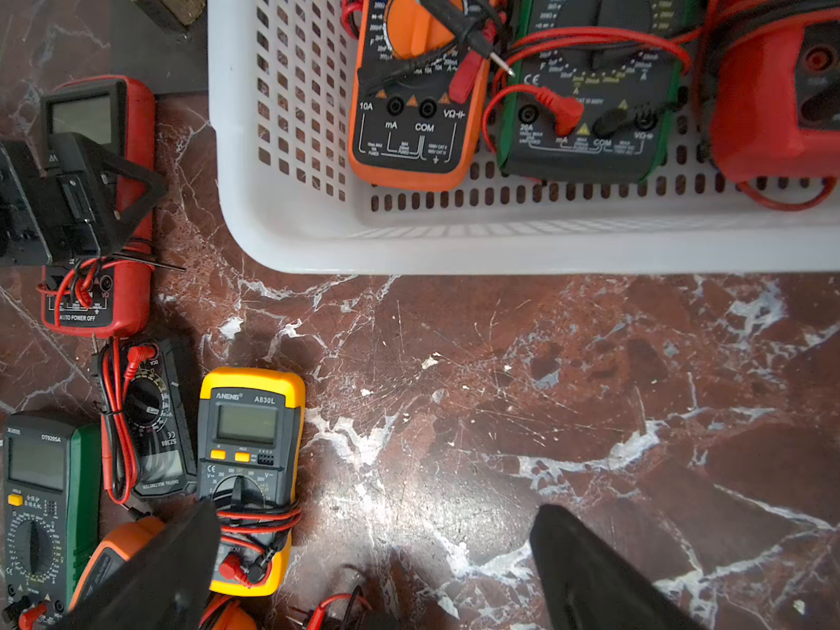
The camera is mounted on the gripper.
Fingertips to the white perforated basket at (294, 234), what's the distance in inches?
Answer:
4.7 in
side-to-side offset of the multimeter at (131, 136) from fingertips
Report lengths in inches.
Answer:
left by 7.3 in
Suppose you drive the end effector forward by 4.3 in. Would you still come up short of the multimeter at (131, 136)?
Answer:
yes
